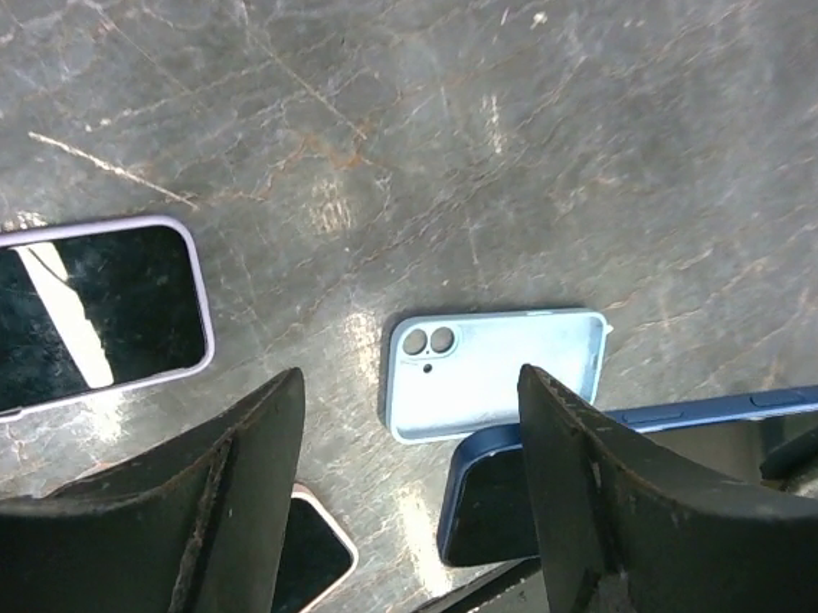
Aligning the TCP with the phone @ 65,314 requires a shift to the left.
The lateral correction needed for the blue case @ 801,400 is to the right.
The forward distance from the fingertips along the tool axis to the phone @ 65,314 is 7.0 cm.
